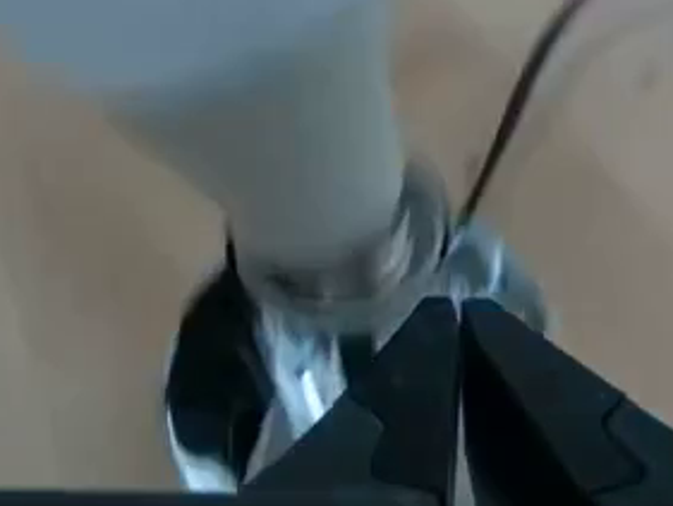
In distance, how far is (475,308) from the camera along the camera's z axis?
4.03 inches

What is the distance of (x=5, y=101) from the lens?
28.0 cm

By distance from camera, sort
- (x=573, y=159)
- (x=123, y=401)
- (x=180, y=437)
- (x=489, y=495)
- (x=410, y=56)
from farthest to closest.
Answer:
(x=410, y=56)
(x=573, y=159)
(x=123, y=401)
(x=180, y=437)
(x=489, y=495)

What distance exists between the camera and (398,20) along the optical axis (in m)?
0.28

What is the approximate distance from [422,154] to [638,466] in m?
0.19

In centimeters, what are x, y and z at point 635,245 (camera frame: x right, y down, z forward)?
(8.7, -0.2, 22.2)

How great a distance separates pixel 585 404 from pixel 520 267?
15.1 centimetres

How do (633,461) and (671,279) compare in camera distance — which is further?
(671,279)

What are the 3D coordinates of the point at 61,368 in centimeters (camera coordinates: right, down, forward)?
(-7.6, 3.1, 22.2)

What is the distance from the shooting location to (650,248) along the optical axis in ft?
0.72

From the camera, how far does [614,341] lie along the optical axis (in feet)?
0.68

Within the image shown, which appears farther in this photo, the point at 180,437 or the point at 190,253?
the point at 190,253

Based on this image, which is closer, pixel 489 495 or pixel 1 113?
pixel 489 495

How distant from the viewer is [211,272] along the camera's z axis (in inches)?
9.14

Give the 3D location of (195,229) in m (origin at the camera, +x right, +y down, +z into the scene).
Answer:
(-0.043, -0.008, 0.242)

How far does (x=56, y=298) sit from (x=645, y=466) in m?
0.20

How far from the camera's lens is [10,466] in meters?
0.21

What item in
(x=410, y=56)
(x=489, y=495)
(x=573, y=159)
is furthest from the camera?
(x=410, y=56)

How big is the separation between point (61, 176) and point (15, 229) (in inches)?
0.89

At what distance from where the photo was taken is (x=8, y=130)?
0.892ft

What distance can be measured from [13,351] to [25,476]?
3.7 cm

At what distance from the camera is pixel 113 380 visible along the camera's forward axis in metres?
0.22

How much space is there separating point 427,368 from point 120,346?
6.21 inches
